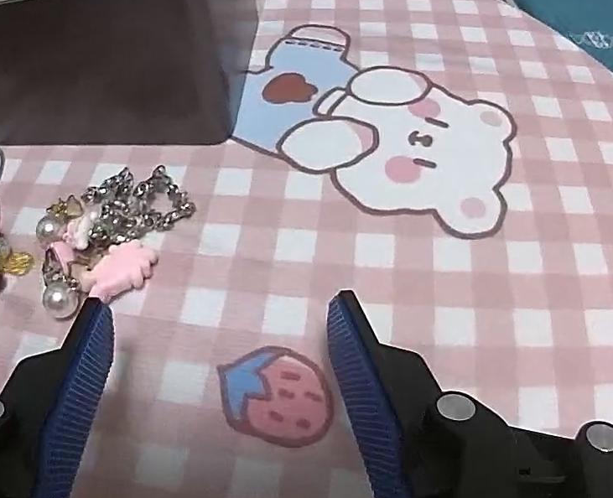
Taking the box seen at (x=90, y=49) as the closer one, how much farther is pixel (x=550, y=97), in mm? 47mm
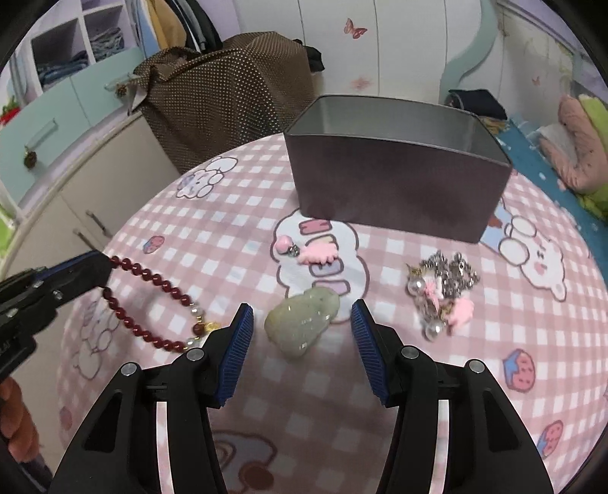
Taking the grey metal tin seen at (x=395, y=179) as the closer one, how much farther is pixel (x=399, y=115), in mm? 42mm
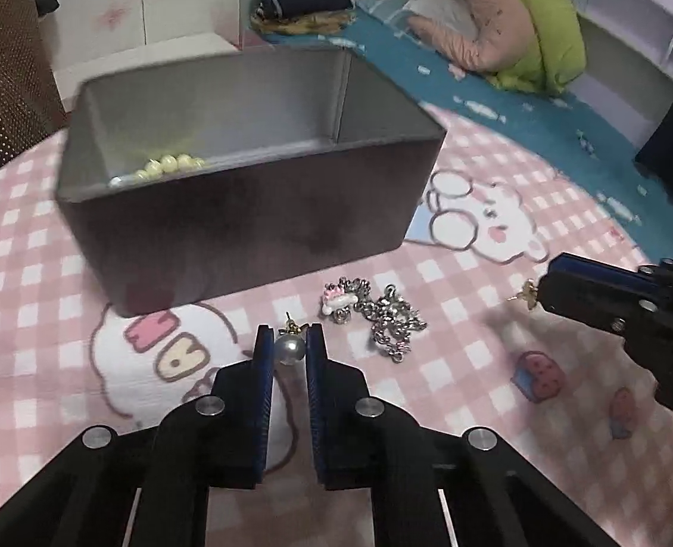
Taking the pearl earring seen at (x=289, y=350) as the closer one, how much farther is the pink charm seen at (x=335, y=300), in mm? 32mm
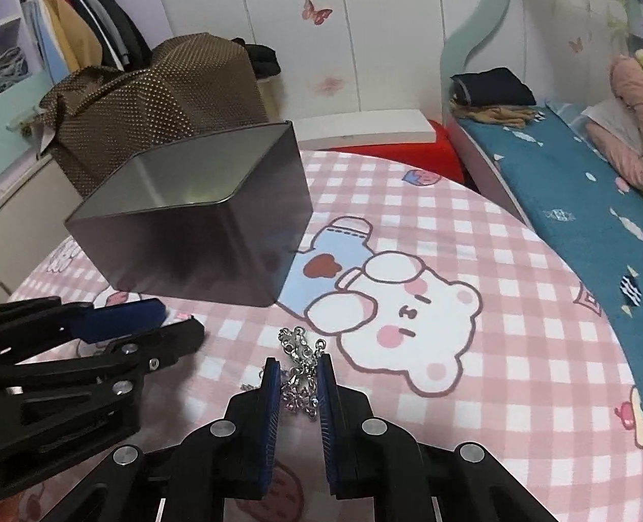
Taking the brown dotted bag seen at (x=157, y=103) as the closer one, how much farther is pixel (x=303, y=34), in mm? 507mm
